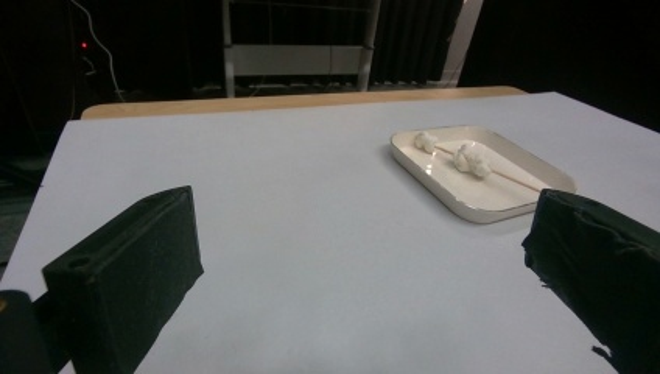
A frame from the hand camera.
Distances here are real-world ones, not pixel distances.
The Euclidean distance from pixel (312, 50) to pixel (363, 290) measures 182 cm.
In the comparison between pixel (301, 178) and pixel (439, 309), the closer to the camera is pixel (439, 309).
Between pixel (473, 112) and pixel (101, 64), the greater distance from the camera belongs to pixel (101, 64).
